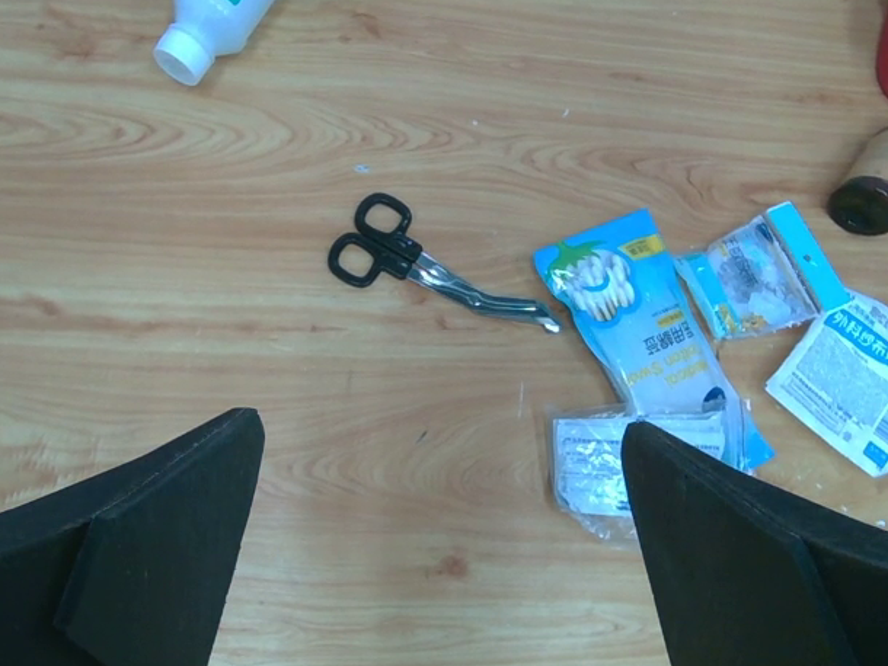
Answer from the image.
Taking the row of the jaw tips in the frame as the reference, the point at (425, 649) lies below it.
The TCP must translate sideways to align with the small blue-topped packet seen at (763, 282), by 20 centimeters to the right.
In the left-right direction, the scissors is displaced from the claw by 3 centimeters to the left.
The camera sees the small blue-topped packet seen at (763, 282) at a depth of 40 centimeters.
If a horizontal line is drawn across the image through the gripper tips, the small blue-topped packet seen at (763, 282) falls above it.
